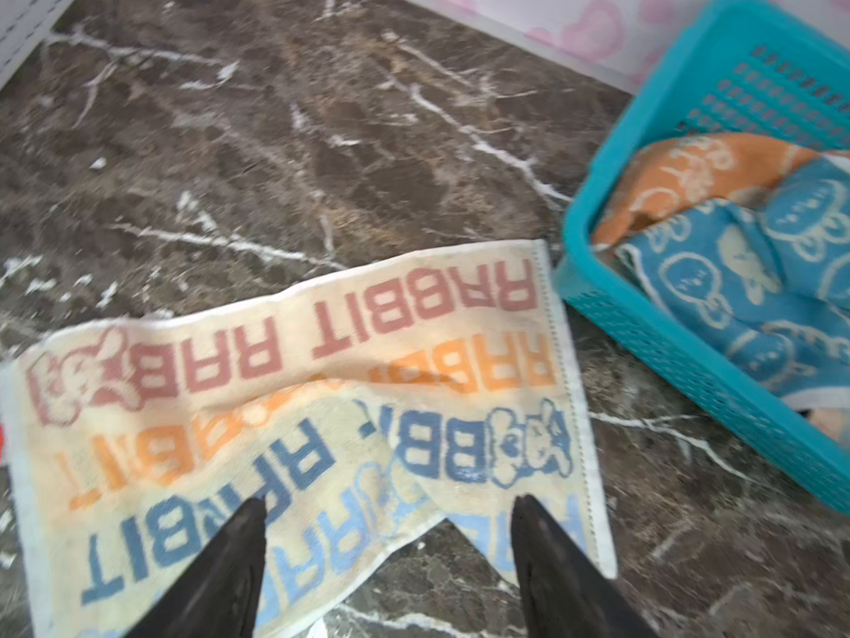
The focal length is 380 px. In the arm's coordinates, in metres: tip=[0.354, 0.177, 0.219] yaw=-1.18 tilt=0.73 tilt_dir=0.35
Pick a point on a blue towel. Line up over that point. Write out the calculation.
Blue towel: pixel (791, 281)
Going straight down, the gripper lands at: (372, 443)
Offset right in the image ~ 0.338 m
Offset up in the image ~ 0.117 m
Image right, in the arm's axes = (cos(yaw), sin(yaw)) = (cos(-1.18), sin(-1.18)) = (0.381, -0.925)
Image up, in the arm's axes = (-sin(yaw), cos(yaw)) = (0.925, 0.381)
Move = offset right * image right + offset up * image up = 0.338 * (0.381, -0.925) + 0.117 * (0.925, 0.381) = (0.237, -0.268) m
Target = tip + move = (0.354, 0.177) + (0.237, -0.268) = (0.591, -0.091) m
Distance to move = sqrt(0.237**2 + (-0.268)**2) = 0.358 m
Lined up to begin with (within 0.02 m)? 0.358 >= 0.02, so no
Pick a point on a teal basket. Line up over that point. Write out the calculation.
Teal basket: pixel (750, 73)
Going straight down, the gripper lands at: (372, 443)
Offset right in the image ~ 0.301 m
Offset up in the image ~ 0.268 m
Image right, in the arm's axes = (cos(yaw), sin(yaw)) = (cos(-1.18), sin(-1.18)) = (0.381, -0.925)
Image up, in the arm's axes = (-sin(yaw), cos(yaw)) = (0.925, 0.381)
Move = offset right * image right + offset up * image up = 0.301 * (0.381, -0.925) + 0.268 * (0.925, 0.381) = (0.363, -0.176) m
Target = tip + move = (0.354, 0.177) + (0.363, -0.176) = (0.717, 0.001) m
Distance to move = sqrt(0.363**2 + (-0.176)**2) = 0.403 m
Lined up to begin with (within 0.02 m)? 0.403 >= 0.02, so no
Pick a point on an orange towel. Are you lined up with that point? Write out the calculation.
Orange towel: pixel (683, 171)
Going straight down, the gripper lands at: (372, 443)
Offset right in the image ~ 0.258 m
Offset up in the image ~ 0.203 m
Image right, in the arm's axes = (cos(yaw), sin(yaw)) = (cos(-1.18), sin(-1.18)) = (0.381, -0.925)
Image up, in the arm's axes = (-sin(yaw), cos(yaw)) = (0.925, 0.381)
Move = offset right * image right + offset up * image up = 0.258 * (0.381, -0.925) + 0.203 * (0.925, 0.381) = (0.286, -0.161) m
Target = tip + move = (0.354, 0.177) + (0.286, -0.161) = (0.640, 0.016) m
Distance to move = sqrt(0.286**2 + (-0.161)**2) = 0.328 m
Lined up (within 0.02 m)? 0.328 >= 0.02, so no
